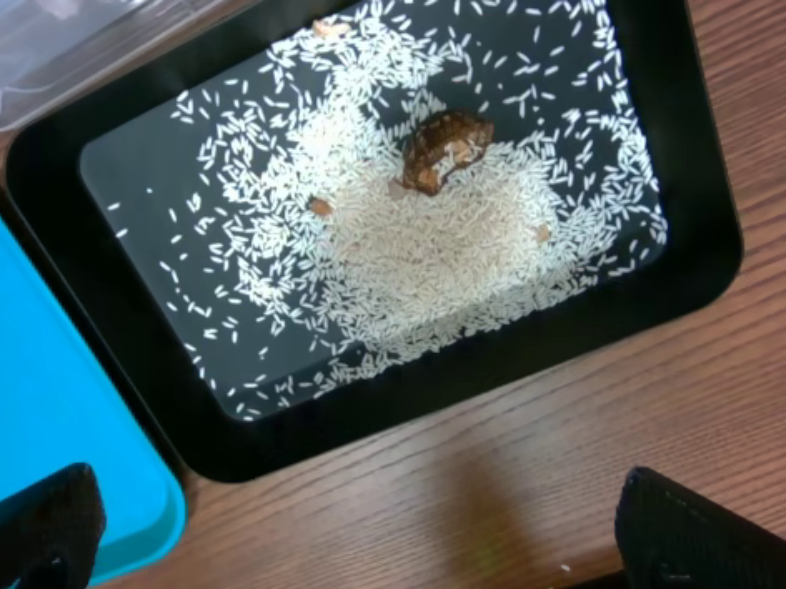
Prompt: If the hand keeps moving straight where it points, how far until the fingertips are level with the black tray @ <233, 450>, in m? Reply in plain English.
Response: The approach depth from the fingertips to the black tray @ <233, 450> is about 0.156m.

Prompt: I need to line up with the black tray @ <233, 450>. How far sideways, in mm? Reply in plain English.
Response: Lining my fingers up with the black tray @ <233, 450> takes a sideways move of 67mm left.

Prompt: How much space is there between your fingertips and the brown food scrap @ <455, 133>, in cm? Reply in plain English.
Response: The gap between the jaw tips and the brown food scrap @ <455, 133> is about 17.0cm.

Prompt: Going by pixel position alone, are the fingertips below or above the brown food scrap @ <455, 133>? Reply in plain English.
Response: In the photo, the fingertips are below the brown food scrap @ <455, 133>.

